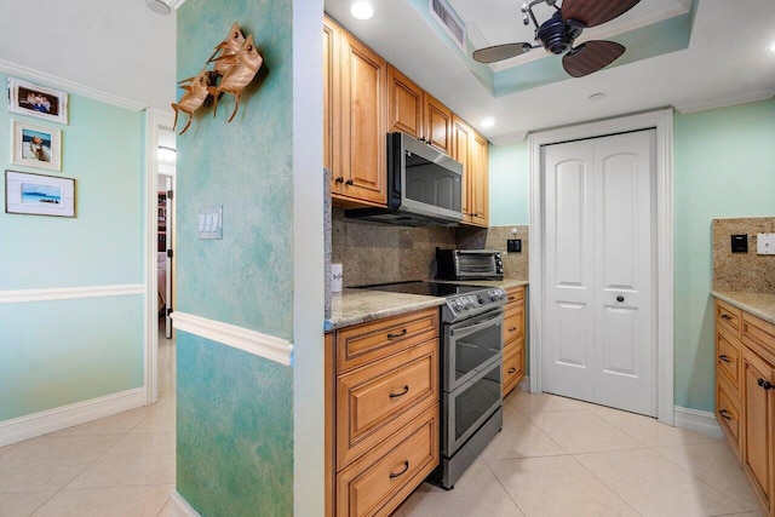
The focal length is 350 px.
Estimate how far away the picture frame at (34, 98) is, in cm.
226.6
